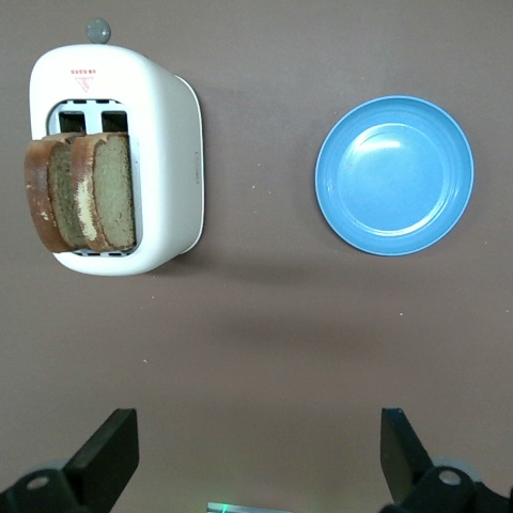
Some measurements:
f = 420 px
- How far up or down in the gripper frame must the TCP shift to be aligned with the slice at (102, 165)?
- 12.7 cm up
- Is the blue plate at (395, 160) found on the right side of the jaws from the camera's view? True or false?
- true
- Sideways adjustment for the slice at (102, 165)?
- 14.7 cm left
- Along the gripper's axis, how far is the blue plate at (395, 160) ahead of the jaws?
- 38.3 cm
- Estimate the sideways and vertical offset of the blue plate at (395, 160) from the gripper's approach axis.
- 15.0 cm right; 15.8 cm up
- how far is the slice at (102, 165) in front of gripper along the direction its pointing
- 19.7 cm
